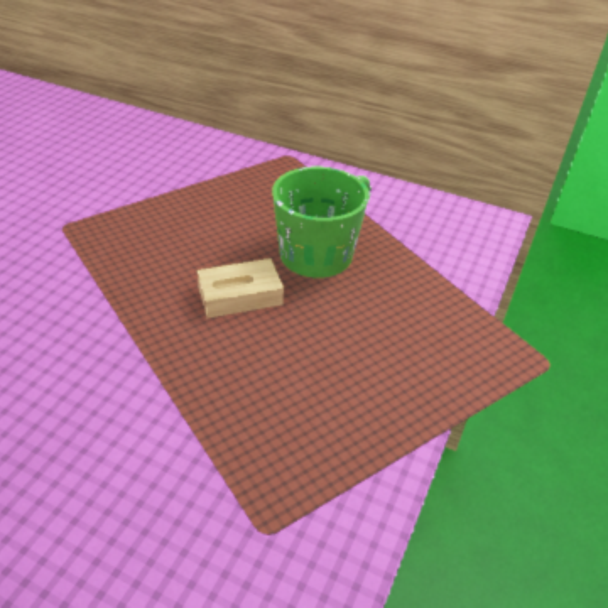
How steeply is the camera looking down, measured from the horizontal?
43 deg
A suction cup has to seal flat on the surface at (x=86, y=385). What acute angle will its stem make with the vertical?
0 deg
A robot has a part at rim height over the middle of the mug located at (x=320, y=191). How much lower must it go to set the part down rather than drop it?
7.1 cm
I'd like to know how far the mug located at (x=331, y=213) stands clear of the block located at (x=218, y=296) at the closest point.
1.7 cm
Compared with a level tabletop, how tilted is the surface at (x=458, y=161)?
90 deg
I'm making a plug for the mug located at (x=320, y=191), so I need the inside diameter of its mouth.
8.2 cm
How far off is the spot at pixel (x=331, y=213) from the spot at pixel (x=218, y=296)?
16.0 cm
